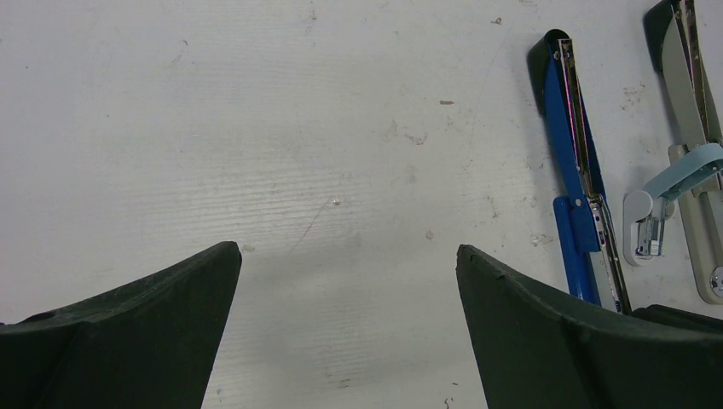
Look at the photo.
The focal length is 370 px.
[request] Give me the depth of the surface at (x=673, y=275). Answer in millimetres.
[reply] 339
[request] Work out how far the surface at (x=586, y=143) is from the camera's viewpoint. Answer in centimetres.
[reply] 29.7
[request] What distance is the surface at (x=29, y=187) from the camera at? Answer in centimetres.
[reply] 23.6
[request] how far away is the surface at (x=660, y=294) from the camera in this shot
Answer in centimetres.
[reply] 33.4
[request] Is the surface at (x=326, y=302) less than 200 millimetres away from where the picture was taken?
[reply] No
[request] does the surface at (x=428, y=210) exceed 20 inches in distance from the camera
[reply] No
